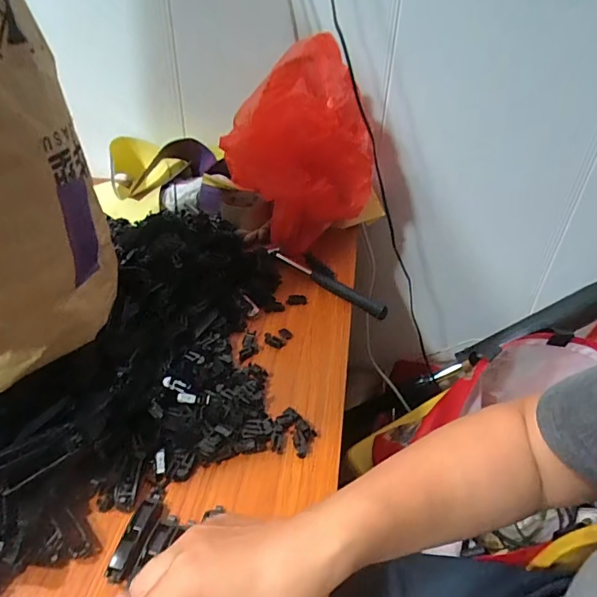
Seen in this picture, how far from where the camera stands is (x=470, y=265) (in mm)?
1100

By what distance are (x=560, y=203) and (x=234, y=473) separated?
0.958 metres

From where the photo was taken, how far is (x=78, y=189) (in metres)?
0.399

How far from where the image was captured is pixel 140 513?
0.384 meters

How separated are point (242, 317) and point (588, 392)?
1.397 feet

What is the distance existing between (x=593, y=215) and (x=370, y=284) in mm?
575

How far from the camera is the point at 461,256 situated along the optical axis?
3.535 feet

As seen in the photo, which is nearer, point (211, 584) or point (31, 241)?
point (211, 584)

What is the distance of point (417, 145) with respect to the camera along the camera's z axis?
0.825 metres

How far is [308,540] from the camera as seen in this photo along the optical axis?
0.240m

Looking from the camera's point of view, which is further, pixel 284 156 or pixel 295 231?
pixel 295 231

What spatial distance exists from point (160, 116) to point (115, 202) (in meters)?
0.293

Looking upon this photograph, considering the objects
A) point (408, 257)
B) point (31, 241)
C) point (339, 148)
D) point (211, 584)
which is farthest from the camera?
point (408, 257)

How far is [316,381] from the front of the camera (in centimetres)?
54.1

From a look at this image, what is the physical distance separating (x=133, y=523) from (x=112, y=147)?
83.0 cm

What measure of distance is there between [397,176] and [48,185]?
66.5 centimetres

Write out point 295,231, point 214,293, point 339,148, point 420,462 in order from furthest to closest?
point 295,231 → point 339,148 → point 214,293 → point 420,462

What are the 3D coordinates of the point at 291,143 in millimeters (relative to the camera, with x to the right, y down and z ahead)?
(-10, -227, 644)

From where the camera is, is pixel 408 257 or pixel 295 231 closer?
pixel 295 231

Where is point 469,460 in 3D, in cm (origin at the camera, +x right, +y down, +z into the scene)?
(11.7, 11.1, 30.1)

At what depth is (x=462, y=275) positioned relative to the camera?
3.676ft

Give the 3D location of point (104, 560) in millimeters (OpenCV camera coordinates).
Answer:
(-161, 218, 367)

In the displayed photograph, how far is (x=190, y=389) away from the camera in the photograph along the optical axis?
1.561ft
